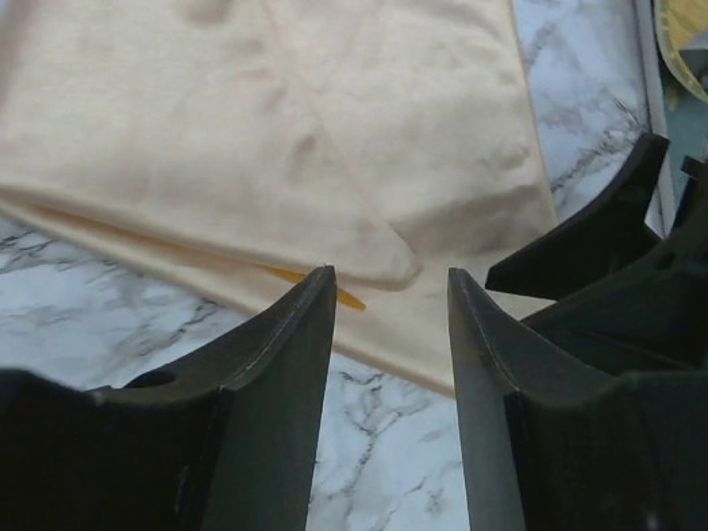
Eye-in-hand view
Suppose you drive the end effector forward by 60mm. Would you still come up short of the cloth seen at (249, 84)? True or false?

true

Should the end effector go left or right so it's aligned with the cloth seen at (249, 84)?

left

